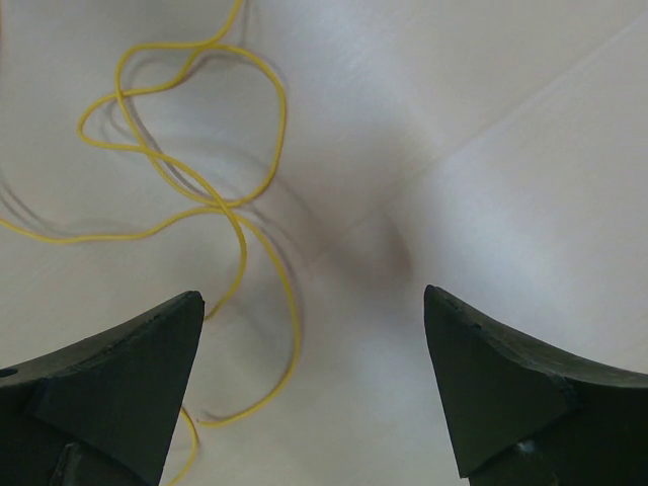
* **true distance the point at (539, 468) to the point at (171, 163):** 0.154 m.
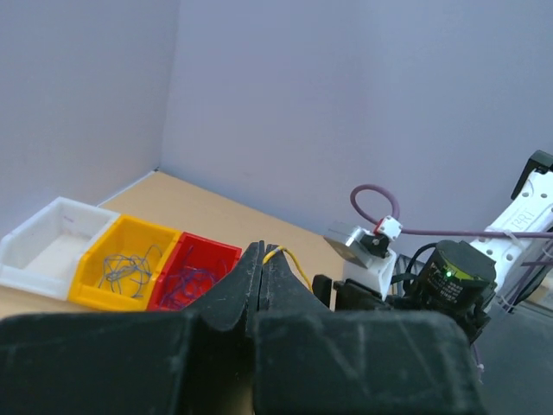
* **true distance the point at (411, 155) to the point at (278, 150):** 0.330 m.
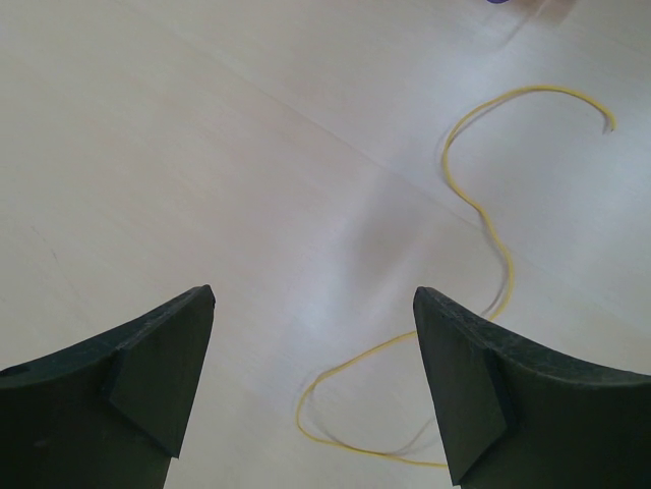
* **true distance the point at (386, 97) to the point at (163, 340):** 0.228 m.
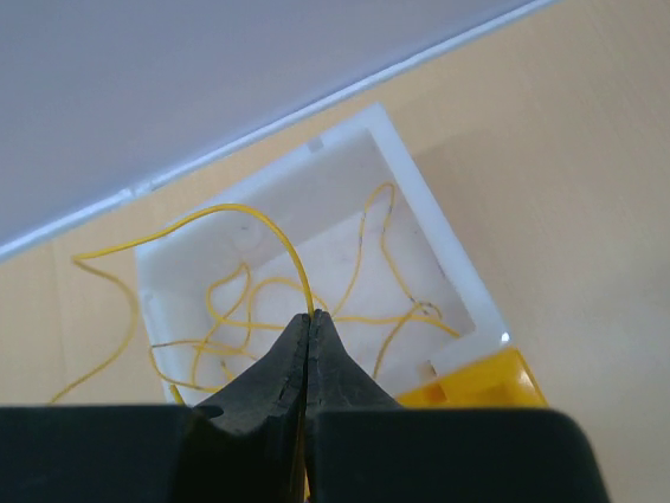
* **true distance the point at (601, 401) to the point at (107, 314):** 0.312 m.
